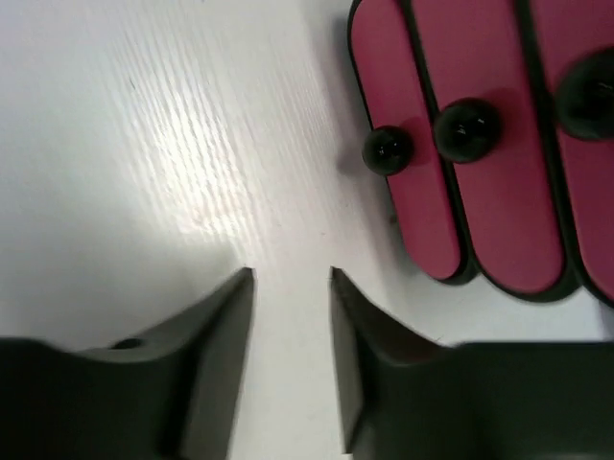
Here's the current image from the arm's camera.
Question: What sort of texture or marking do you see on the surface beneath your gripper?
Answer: It has fine, faint streaks like wood grain.

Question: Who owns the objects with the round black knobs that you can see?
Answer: I can't tell from the photo.

Question: Depth reading at the surface at (223, 218)? Round it.
Answer: 22 cm

Question: How far does the camera sit from the black knob @ (389, 149)? Round it.
Answer: 22 cm

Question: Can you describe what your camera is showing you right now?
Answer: My two dark gripper fingers are over a pale, faintly grained surface, with a row of dark pinkish-red, round-ended pieces with black edges and round black knobs at the upper right.

